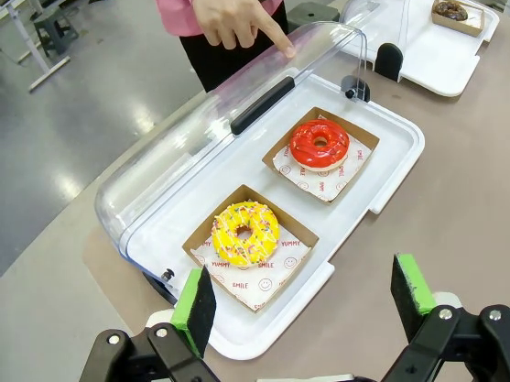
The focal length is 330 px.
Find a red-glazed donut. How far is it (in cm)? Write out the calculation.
Location: (318, 144)
Edges: (289, 145), (348, 145)
Apparent span = 348 - 289 = 59 px
Physical span ~ 9.0 cm
Distance from the camera = focal length * physical span / apparent span = 330 * 9.0 / 59 = 50.3 cm
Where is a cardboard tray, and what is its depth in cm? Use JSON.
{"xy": [462, 27], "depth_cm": 70.4}
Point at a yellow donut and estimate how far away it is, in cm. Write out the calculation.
Location: (253, 216)
Edges: (211, 234), (278, 234)
Apparent span = 278 - 211 = 67 px
Physical span ~ 9.1 cm
Distance from the camera = focal length * physical span / apparent span = 330 * 9.1 / 67 = 44.8 cm
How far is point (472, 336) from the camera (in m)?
0.088
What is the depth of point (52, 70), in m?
2.206
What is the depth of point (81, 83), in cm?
209.7
